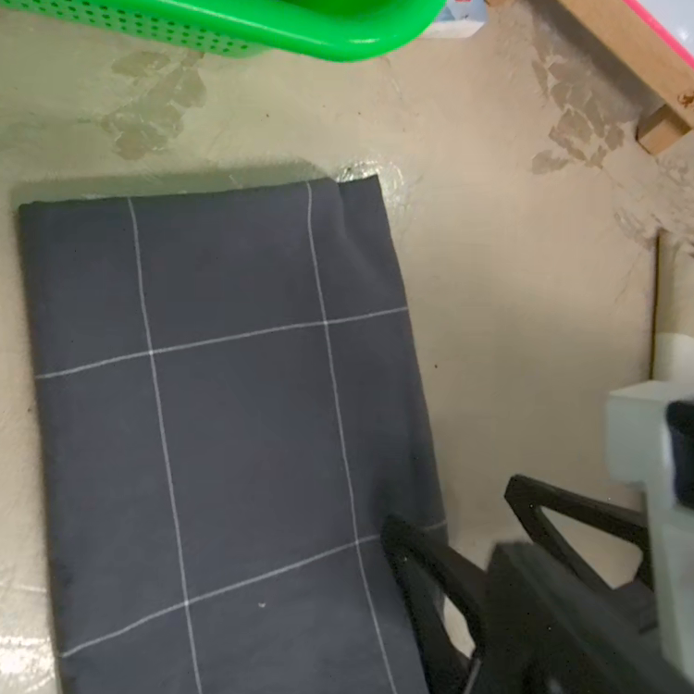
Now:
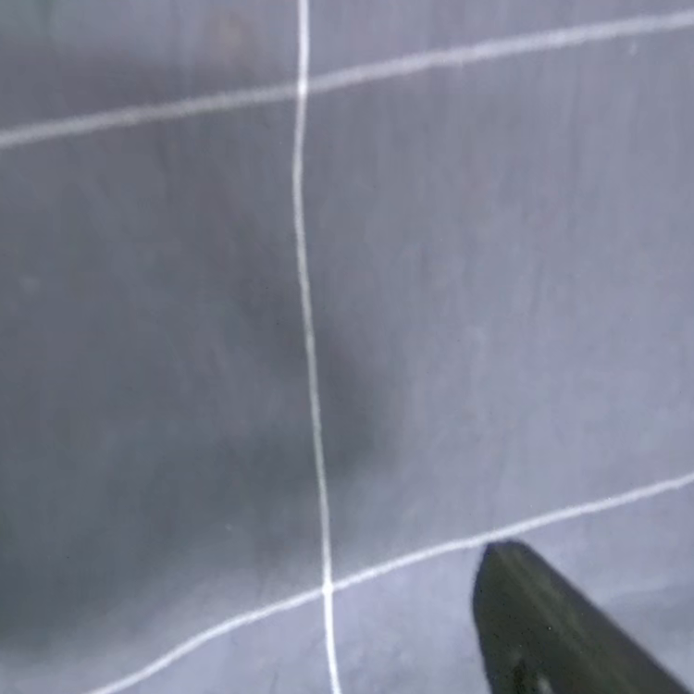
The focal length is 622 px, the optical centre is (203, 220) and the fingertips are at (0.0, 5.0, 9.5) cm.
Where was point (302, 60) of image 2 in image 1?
[149, 344]
